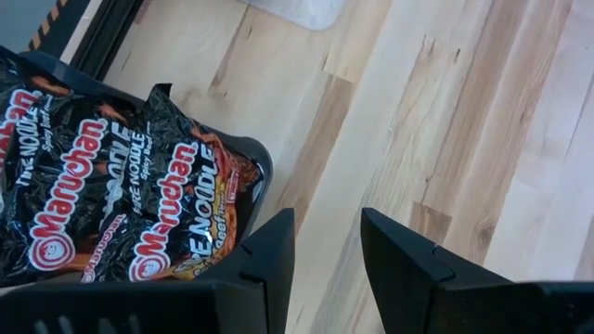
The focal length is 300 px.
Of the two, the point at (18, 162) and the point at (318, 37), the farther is the point at (318, 37).
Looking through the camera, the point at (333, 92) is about 0.299 meters away.
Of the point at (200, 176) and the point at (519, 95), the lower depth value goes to the point at (200, 176).
